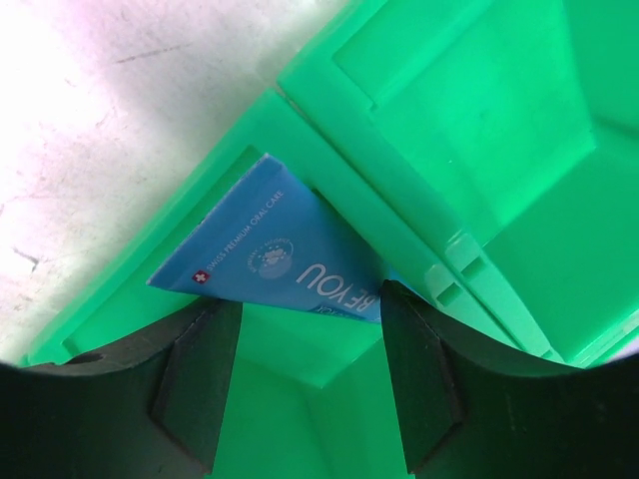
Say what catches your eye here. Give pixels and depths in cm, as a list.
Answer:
- green bin [479,120]: 17.7 cm
- toothpaste tube [265,260]: 10.8 cm

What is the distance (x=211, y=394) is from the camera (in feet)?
0.349

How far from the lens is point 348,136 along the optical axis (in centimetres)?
10.2

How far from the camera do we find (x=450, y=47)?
15.1 cm

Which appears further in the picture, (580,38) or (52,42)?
(580,38)

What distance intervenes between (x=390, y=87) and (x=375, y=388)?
6.91 inches

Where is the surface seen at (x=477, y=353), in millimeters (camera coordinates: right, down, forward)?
(32, 23, 77)

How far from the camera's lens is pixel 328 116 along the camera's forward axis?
10.1 centimetres

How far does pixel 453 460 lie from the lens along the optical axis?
0.074 metres

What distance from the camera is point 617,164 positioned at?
0.205m

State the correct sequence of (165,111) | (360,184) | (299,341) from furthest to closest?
(299,341), (165,111), (360,184)

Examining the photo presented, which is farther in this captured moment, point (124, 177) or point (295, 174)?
point (124, 177)

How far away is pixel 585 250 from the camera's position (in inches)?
7.70

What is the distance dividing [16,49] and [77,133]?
0.026 m

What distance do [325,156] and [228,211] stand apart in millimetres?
30

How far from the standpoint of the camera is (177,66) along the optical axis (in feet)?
0.403

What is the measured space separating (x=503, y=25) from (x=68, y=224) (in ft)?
0.595

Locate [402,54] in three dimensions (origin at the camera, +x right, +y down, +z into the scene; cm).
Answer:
(2.3, -5.0, 10.5)
